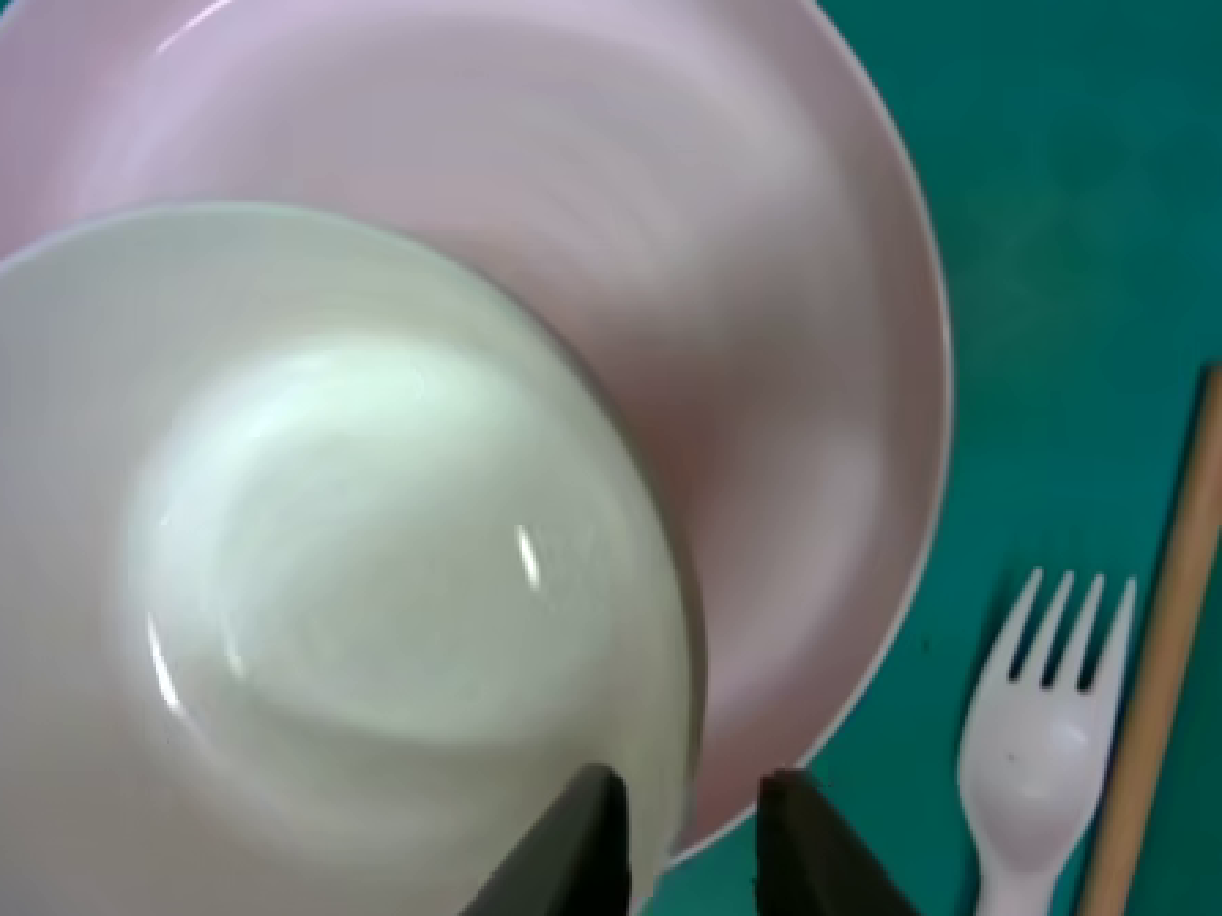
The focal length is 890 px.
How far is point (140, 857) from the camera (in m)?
0.14
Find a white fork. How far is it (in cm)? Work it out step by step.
Position in the image: (1040, 725)
Edges: (960, 761), (1100, 789)
Span in pixels = √((1100 − 960)² + (789 − 761)²) = 143 px
Real span ≈ 2.4 cm
Distance = focal length × real span ÷ span in pixels = 890 × 2.4 ÷ 143 = 14.9 cm
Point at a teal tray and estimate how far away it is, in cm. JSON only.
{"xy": [1198, 159], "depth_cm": 14.8}
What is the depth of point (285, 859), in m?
0.15
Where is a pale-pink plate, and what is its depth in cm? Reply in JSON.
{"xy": [632, 149], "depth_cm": 15.5}
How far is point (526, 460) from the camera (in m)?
0.15
